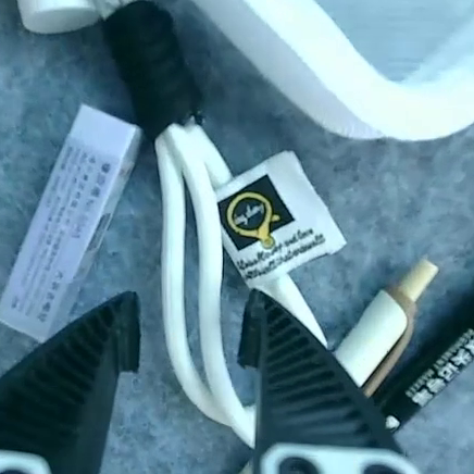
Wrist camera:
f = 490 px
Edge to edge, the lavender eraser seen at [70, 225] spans 1.9 cm.
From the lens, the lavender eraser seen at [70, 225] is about 12.3 cm away.
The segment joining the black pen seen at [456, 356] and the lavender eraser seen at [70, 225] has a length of 10.7 cm.
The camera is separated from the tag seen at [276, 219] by 12.7 cm.
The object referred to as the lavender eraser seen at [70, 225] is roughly 6.0 cm long.
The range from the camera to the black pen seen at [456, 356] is 13.0 cm.
